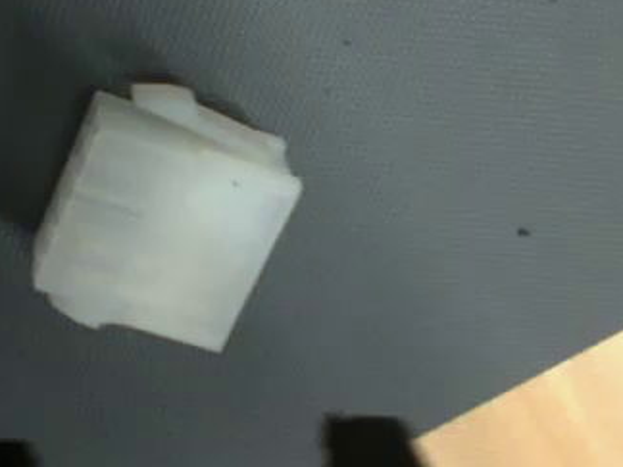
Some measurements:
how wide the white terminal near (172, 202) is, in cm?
Maybe 2.7 cm.
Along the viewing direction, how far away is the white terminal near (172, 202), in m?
Somewhere near 0.137 m.
